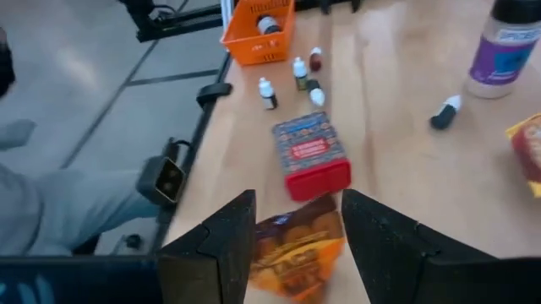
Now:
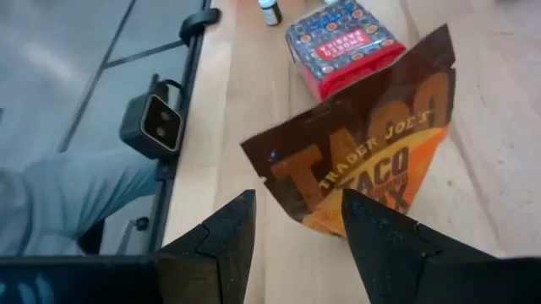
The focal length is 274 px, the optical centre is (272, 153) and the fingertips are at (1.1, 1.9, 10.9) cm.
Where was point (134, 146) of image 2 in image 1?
[145, 195]
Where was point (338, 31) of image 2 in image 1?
[308, 137]
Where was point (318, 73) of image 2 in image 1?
[286, 169]
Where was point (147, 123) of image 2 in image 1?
[158, 181]
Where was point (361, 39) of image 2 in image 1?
[322, 147]
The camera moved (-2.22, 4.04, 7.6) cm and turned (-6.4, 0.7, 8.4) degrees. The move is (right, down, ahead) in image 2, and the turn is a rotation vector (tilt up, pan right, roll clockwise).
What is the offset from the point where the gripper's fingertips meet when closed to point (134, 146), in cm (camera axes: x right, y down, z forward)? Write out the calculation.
In image 1: (145, 195)
Lens distortion: small
With the camera's turn undone = (145, 195) rotated by (6.4, -0.7, -8.4) degrees = (148, 182)
Disparity in y = 182 − 146 = 36 px
Pixels from centre = 182 − 153 = 29 px
Depth = (focal length × move down − pixels from centre × move ahead) ÷ disparity = (274 × 4.04 − 29 × 7.6) ÷ 36 = (1106.96 − 220.4) ÷ 36 = 886.56 ÷ 36 = 24.6 cm
Right of the camera = (x − centre x) × depth ÷ focal length = (134 − 272) × 24.6 ÷ 274 = -12.4 cm
Down from the camera = (y − centre y) × depth ÷ focal length = (146 − 153) × 24.6 ÷ 274 = -0.6 cm
Offset = (right, down, depth) − fingertips = (-12.4, -0.6, 24.6) − (1.1, 1.9, 10.9) = (-13.5, -2.5, 13.7) cm
Would closing now pinch that exact spot? no
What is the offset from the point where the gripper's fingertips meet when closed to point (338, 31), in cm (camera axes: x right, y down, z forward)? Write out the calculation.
In image 1: (308, 137)
Lens distortion: small
With the camera's turn undone = (308, 137) rotated by (6.4, -0.7, -8.4) degrees = (300, 101)
Disparity in y = 101 − 31 = 70 px
Pixels from centre = 101 − 153 = -52 px
Depth = (focal length × move down − pixels from centre × move ahead) ÷ disparity = (274 × 4.04 − (-52) × 7.6) ÷ 70 = (1106.96 − (-395.2)) ÷ 70 = 1502.16 ÷ 70 = 21.5 cm
Right of the camera = (x − centre x) × depth ÷ focal length = (338 − 272) × 21.5 ÷ 274 = 5.2 cm
Down from the camera = (y − centre y) × depth ÷ focal length = (31 − 153) × 21.5 ÷ 274 = -9.6 cm
Offset = (right, down, depth) − fingertips = (5.2, -9.6, 21.5) − (1.1, 1.9, 10.9) = (4.1, -11.5, 10.6) cm
Would closing now pinch that exact spot? no
